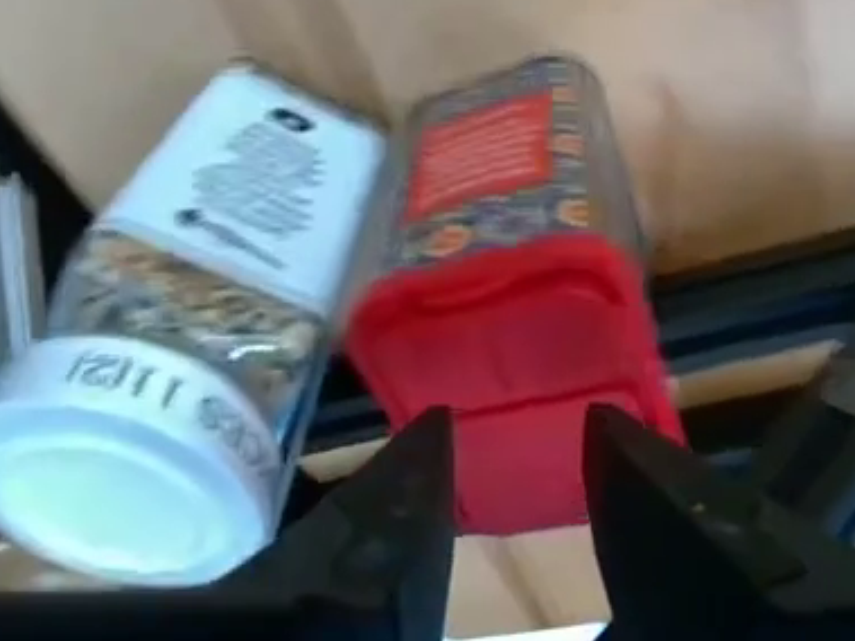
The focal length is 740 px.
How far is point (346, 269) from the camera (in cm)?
15.2
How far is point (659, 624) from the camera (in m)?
0.086
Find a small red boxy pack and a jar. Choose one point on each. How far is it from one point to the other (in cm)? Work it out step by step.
Small red boxy pack: pixel (499, 330), depth ≈ 11.9 cm
Jar: pixel (118, 506), depth ≈ 12.1 cm
Difference across the image ≈ 7.0 cm
Depth difference = 12.1 − 11.9 = 0.2 cm
Straight-line distance = √(difference across the image² + depth difference²) = √(7.0² + 0.2²) = 7.0 cm
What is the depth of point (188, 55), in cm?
17.3
